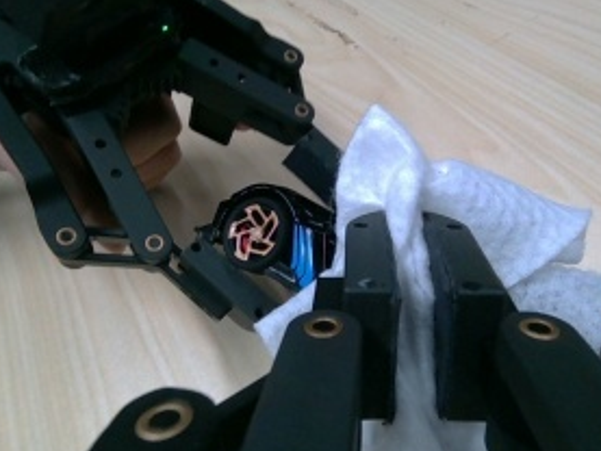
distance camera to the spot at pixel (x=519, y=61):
25.2 cm
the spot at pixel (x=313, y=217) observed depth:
12.9 cm
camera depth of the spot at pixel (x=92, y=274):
23.2 cm
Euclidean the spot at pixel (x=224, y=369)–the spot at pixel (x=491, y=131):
16.5 cm
